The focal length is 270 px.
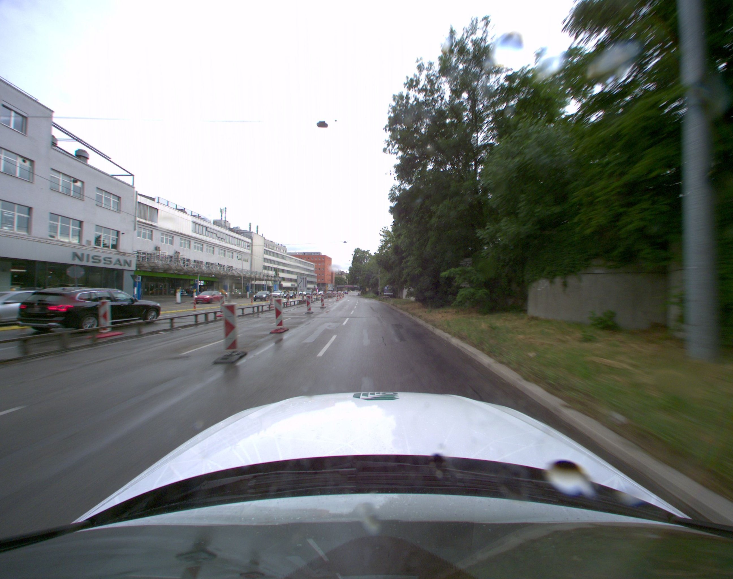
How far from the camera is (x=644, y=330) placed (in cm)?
674

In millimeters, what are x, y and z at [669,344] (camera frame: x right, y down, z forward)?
(5561, 1043, 5119)

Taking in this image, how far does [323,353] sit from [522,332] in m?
5.17

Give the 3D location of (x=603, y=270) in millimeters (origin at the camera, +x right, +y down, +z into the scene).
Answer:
(6397, -483, 7574)

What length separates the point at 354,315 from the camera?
16.8 m

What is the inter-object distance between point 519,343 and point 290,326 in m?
8.72

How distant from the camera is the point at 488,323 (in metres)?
8.91

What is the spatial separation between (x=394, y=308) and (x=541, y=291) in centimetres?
1518

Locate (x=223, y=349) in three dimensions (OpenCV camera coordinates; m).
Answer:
(-3.22, 1.33, 5.97)

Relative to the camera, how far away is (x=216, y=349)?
7.35 meters

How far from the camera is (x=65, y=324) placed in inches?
378

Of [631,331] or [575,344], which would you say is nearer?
[575,344]

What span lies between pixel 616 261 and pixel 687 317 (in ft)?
11.4

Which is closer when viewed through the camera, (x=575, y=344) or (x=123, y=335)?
(x=575, y=344)

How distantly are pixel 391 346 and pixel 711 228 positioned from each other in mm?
6217

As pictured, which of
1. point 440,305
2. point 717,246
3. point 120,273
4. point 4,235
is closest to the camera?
point 717,246

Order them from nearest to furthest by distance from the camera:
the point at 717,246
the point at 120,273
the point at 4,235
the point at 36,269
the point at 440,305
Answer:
the point at 717,246, the point at 440,305, the point at 4,235, the point at 36,269, the point at 120,273

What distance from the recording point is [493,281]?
12.0 meters

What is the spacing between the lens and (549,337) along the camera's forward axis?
628 centimetres

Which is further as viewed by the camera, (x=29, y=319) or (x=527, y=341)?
(x=29, y=319)

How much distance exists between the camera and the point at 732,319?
4.49 meters

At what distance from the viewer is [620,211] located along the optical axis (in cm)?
597

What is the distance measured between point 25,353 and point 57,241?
86.8ft
